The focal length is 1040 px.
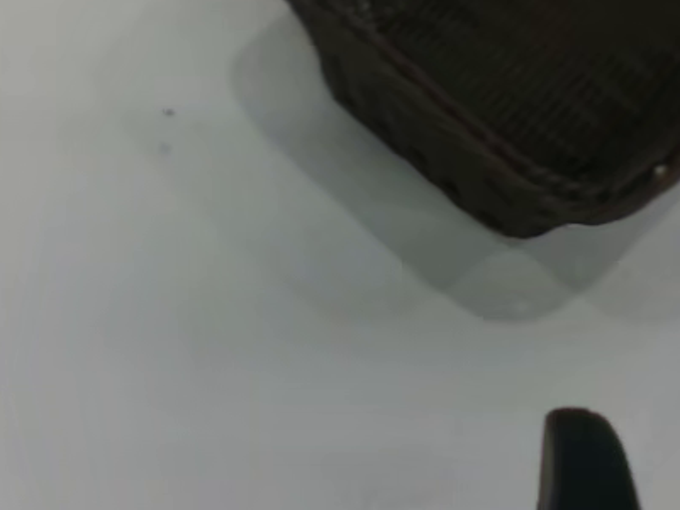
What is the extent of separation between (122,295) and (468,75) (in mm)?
199

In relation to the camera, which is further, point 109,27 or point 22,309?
point 109,27

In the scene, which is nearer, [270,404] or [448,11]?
[270,404]

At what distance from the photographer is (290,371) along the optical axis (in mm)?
432

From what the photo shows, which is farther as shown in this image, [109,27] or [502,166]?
[109,27]

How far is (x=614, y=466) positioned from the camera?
10.8 cm

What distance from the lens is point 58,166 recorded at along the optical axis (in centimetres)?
48.1

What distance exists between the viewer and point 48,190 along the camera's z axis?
0.474m

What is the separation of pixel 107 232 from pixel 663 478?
0.843 feet

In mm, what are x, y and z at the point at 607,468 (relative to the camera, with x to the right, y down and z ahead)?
(28, 22, 107)

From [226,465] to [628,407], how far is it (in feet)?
0.545

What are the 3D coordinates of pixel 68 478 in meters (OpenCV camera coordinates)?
(-0.103, 0.086, 0.406)

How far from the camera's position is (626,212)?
0.382 m

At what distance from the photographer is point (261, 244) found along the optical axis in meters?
0.464

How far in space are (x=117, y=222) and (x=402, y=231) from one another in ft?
0.416

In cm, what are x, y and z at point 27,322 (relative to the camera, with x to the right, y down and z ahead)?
(-12.9, 2.8, 44.0)

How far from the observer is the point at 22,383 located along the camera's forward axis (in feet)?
1.397

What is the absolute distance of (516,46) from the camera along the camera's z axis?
521mm

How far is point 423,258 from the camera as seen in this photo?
1.518ft

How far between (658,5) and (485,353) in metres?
0.226

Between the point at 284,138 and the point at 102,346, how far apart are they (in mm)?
132
